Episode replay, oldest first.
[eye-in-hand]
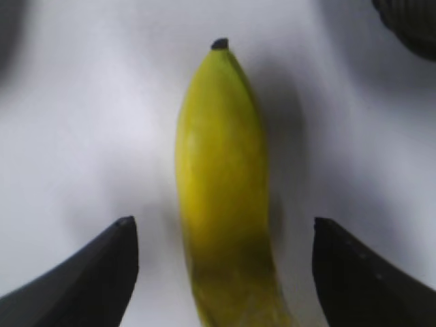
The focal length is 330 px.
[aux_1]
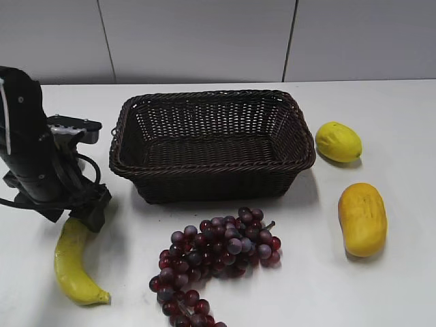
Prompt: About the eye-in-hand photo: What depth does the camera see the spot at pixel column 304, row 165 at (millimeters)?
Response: 145

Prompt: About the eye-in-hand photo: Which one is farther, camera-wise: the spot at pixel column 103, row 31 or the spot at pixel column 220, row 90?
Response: spot at pixel column 103, row 31

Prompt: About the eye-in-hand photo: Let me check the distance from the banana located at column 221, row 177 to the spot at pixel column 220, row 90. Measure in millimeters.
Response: 28

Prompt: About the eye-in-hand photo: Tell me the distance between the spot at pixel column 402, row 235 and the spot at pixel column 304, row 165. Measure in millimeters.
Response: 56

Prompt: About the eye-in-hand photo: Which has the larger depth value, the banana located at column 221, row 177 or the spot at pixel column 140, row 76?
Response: spot at pixel column 140, row 76

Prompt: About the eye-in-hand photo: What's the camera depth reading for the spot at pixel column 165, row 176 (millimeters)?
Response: 147

